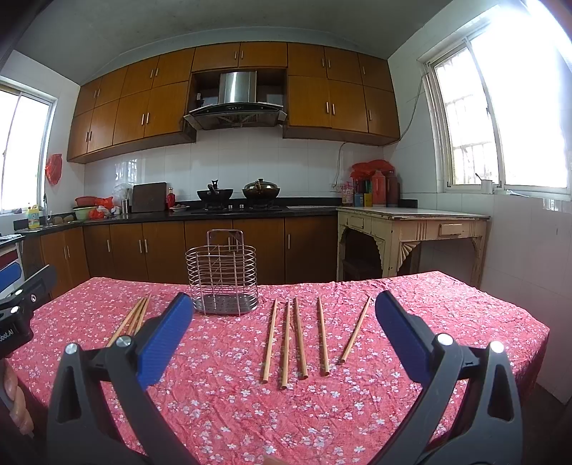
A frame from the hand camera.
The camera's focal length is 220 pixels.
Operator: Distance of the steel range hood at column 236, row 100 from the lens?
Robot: From the lens, the steel range hood at column 236, row 100 is about 64.3in away.
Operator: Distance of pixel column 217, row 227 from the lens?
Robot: From the lens, pixel column 217, row 227 is about 60.4in away.
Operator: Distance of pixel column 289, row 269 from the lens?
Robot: From the lens, pixel column 289, row 269 is about 64.7in away.
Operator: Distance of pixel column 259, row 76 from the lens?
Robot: From the lens, pixel column 259, row 76 is about 67.4in away.
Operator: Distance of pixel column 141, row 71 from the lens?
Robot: From the lens, pixel column 141, row 71 is about 54.8in away.
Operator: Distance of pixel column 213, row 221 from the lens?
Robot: From the lens, pixel column 213, row 221 is about 60.0in away.
